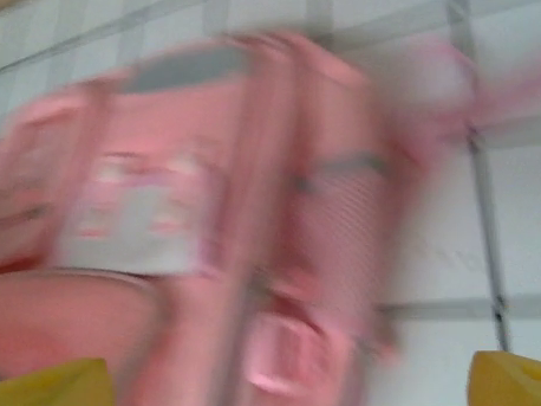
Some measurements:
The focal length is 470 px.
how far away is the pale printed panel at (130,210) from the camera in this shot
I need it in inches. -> 11.6
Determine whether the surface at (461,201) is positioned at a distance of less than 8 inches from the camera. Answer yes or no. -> No.
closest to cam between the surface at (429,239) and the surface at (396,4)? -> surface at (429,239)
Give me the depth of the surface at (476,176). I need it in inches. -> 10.8
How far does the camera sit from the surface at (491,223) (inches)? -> 10.3
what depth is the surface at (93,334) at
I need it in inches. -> 10.2
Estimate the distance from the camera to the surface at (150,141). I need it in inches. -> 12.1
